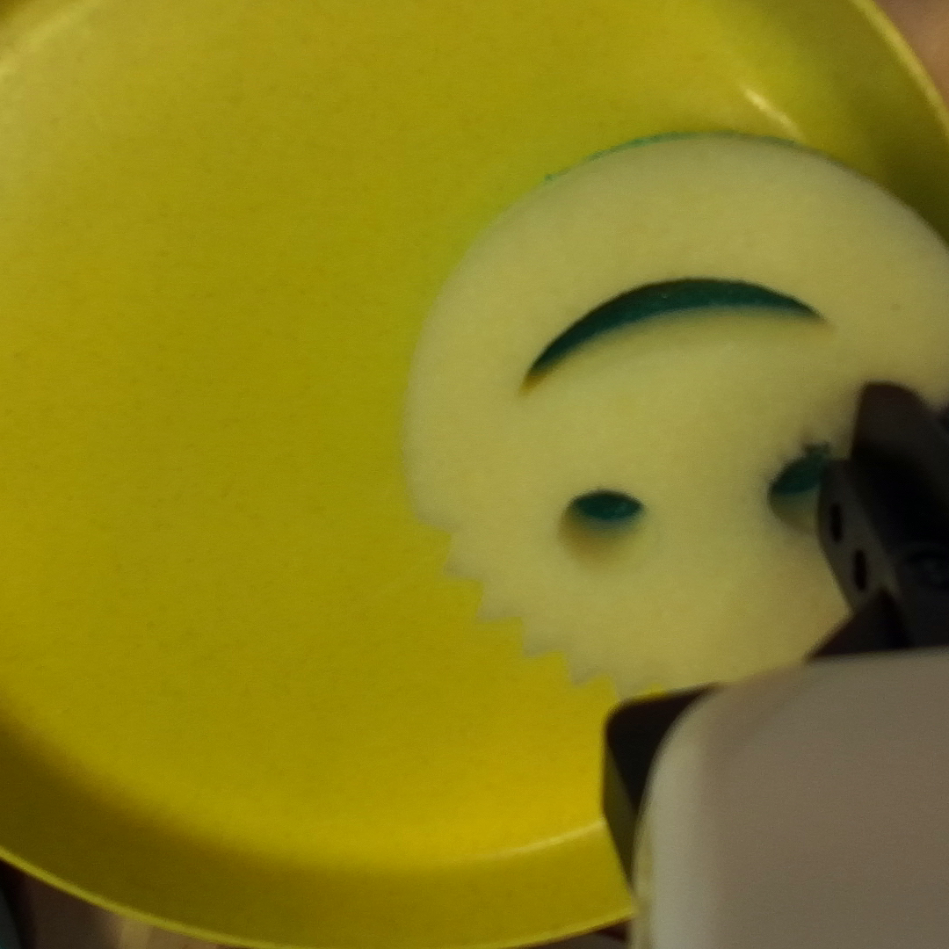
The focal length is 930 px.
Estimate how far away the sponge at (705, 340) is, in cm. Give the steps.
True size ≈ 9.8 cm
Edges: (529, 651), (813, 152)
Size in pixels = √((813 − 529)² + (651 − 152)²) = 574 px
Depth = focal length × true size / size in pixels = 930 × 9.8 / 574 = 15.9 cm
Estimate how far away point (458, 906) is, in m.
0.242
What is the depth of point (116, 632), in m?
0.213
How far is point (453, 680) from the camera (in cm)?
22.6
